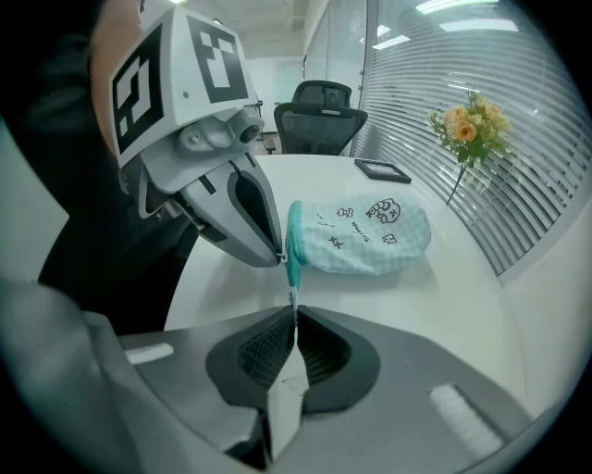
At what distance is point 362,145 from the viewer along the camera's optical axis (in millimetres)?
805

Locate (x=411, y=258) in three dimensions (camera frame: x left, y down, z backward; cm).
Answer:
(-12.4, 2.3, -12.5)

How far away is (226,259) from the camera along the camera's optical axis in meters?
0.172

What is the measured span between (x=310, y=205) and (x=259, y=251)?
110mm

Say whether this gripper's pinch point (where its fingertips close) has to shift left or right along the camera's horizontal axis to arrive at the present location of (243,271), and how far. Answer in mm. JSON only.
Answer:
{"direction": "left", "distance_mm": 57}

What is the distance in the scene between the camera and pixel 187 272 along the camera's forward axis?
155 millimetres

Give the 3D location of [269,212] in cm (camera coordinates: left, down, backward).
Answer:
(2.5, -2.3, -12.6)

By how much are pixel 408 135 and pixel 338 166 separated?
40.0 centimetres

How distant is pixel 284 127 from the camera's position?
2.094 feet

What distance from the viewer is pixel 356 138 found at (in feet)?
2.776

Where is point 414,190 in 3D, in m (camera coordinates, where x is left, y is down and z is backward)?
(-0.350, -0.140, -0.330)

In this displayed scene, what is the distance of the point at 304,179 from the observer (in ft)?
1.048

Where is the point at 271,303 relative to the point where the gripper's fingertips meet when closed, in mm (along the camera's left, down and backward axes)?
(19, 16, -33)

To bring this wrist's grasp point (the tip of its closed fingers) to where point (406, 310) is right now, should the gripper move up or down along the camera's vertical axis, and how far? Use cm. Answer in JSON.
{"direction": "down", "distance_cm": 3.3}

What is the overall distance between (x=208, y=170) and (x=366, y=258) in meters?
0.156

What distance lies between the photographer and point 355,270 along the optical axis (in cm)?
13.8

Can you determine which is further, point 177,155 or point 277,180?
point 277,180

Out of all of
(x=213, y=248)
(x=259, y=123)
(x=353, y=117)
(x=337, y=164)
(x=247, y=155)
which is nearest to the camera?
(x=259, y=123)

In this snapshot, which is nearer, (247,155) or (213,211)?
(213,211)

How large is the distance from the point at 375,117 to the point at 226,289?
1.030 metres

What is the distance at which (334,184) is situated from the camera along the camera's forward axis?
30.8 cm

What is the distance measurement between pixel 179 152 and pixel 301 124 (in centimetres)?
79.2

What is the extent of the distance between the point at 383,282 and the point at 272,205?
0.515 feet

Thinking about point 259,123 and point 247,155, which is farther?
point 247,155

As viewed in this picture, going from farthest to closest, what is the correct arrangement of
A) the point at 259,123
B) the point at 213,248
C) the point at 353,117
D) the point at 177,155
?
the point at 353,117 > the point at 213,248 > the point at 259,123 > the point at 177,155

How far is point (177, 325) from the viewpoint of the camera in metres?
0.111

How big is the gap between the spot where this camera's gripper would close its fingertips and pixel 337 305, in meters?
0.061
